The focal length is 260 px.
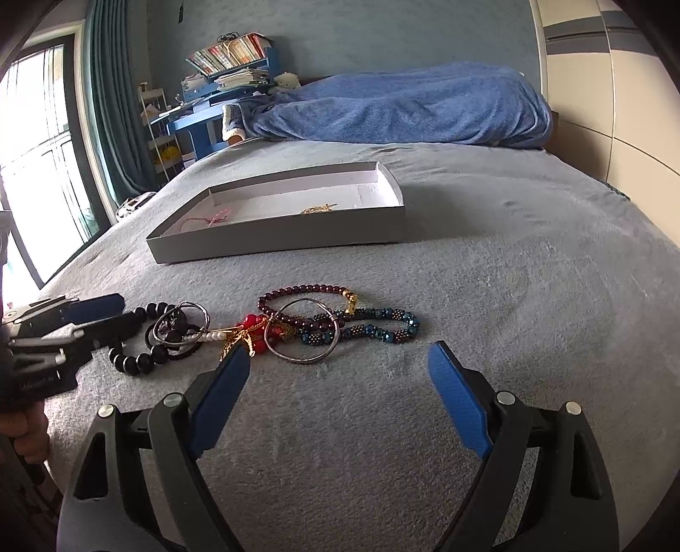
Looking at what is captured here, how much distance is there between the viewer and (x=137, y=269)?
0.901 ft

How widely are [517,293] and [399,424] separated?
13.9 centimetres

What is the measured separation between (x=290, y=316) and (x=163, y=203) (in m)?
0.510

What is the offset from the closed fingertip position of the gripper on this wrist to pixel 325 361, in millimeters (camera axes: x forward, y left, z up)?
(19, 8, -12)

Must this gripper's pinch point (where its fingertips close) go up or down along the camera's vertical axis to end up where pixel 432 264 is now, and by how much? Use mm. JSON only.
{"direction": "up", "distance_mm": 48}

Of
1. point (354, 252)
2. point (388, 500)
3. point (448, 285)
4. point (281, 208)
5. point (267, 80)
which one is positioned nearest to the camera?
point (388, 500)

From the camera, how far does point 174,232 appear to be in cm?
30.4

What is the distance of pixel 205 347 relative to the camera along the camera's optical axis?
163 millimetres

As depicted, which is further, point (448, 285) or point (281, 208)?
point (281, 208)

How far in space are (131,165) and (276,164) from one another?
1.740m

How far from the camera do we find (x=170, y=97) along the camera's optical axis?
1.490 meters

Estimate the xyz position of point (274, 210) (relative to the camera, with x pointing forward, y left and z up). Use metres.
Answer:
(0.347, 0.086, 0.094)

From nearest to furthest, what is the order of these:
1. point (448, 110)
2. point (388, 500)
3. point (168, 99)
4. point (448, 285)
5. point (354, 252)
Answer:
1. point (388, 500)
2. point (448, 285)
3. point (354, 252)
4. point (448, 110)
5. point (168, 99)

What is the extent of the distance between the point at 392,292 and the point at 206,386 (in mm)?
146

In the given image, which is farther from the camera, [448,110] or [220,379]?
[448,110]

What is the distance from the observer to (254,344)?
0.521 ft

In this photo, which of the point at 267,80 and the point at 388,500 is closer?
the point at 388,500

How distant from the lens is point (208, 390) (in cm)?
7.5

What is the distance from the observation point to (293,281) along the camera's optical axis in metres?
0.215

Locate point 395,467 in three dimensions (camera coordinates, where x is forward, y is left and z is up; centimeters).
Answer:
(9.2, -2.6, -8.4)

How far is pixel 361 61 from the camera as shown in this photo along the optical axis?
4.233ft

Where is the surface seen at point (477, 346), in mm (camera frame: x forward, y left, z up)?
(140, -86, -42)

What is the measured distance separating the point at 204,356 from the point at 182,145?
7.782 ft

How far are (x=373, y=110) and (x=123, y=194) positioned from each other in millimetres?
1835

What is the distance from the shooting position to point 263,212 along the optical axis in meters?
0.347

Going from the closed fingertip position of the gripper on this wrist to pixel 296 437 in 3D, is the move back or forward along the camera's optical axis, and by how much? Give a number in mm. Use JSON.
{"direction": "back", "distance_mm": 20}

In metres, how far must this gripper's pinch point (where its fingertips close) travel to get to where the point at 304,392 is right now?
0.031
